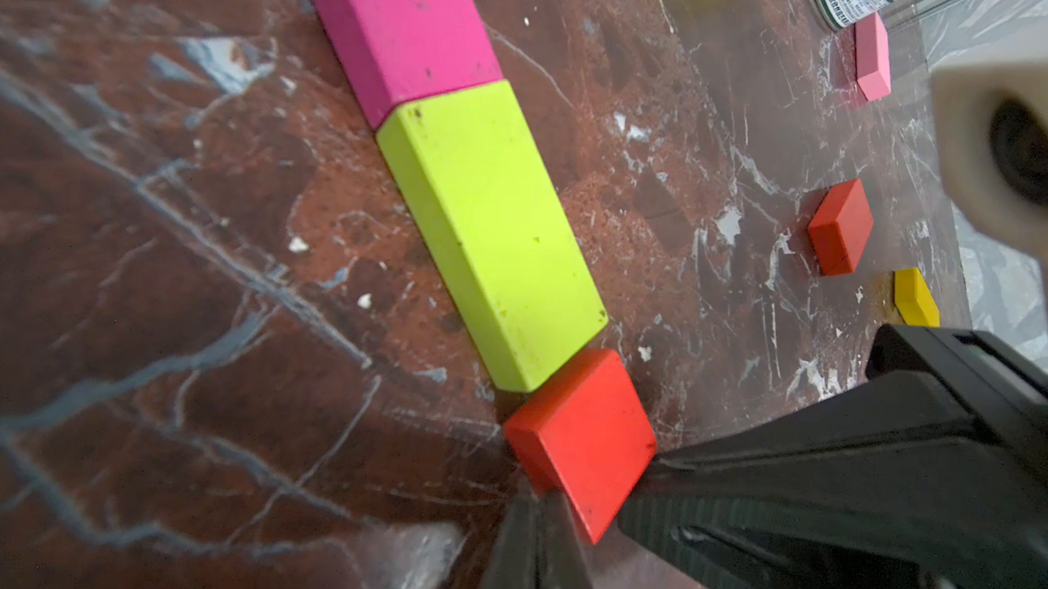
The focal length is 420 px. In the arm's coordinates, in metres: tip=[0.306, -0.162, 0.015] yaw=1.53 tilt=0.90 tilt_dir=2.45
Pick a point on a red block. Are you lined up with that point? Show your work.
Red block: pixel (584, 441)
Where the gripper would land if it went straight down: (522, 507)
Offset right in the image ≈ 0.006 m
Offset up in the image ≈ 0.015 m
Image right, in the arm's axes = (cos(yaw), sin(yaw)) = (cos(1.53), sin(1.53)) = (0.041, 0.999)
Image up, in the arm's axes = (-sin(yaw), cos(yaw)) = (-0.999, 0.041)
Move = offset right × image right + offset up × image up = 0.006 × (0.041, 0.999) + 0.015 × (-0.999, 0.041) = (-0.015, 0.007) m
New position = tip + move = (0.306, -0.162) + (-0.015, 0.007) = (0.291, -0.155) m
Distance to move = √((-0.015)² + 0.007²) = 0.017 m
Lined up (within 0.02 m)? 0.017 < 0.02, so yes
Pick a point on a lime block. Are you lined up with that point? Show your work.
Lime block: pixel (492, 229)
Where the gripper would land if it went straight down: (522, 507)
Offset right in the image ≈ -0.019 m
Offset up in the image ≈ 0.057 m
Image right, in the arm's axes = (cos(yaw), sin(yaw)) = (cos(1.53), sin(1.53)) = (0.041, 0.999)
Image up, in the arm's axes = (-sin(yaw), cos(yaw)) = (-0.999, 0.041)
Move = offset right × image right + offset up × image up = -0.019 × (0.041, 0.999) + 0.057 × (-0.999, 0.041) = (-0.058, -0.017) m
New position = tip + move = (0.306, -0.162) + (-0.058, -0.017) = (0.248, -0.179) m
Distance to move = √((-0.058)² + (-0.017)²) = 0.060 m
Lined up (within 0.02 m)? 0.060 ≥ 0.02, so no
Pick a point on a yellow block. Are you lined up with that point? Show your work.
Yellow block: pixel (914, 296)
Where the gripper would land if it went straight down: (522, 507)
Offset right in the image ≈ 0.340 m
Offset up in the image ≈ 0.078 m
Image right, in the arm's axes = (cos(yaw), sin(yaw)) = (cos(1.53), sin(1.53)) = (0.041, 0.999)
Image up, in the arm's axes = (-sin(yaw), cos(yaw)) = (-0.999, 0.041)
Move = offset right × image right + offset up × image up = 0.340 × (0.041, 0.999) + 0.078 × (-0.999, 0.041) = (-0.064, 0.343) m
New position = tip + move = (0.306, -0.162) + (-0.064, 0.343) = (0.242, 0.181) m
Distance to move = √((-0.064)² + 0.343²) = 0.349 m
Lined up (within 0.02 m)? 0.349 ≥ 0.02, so no
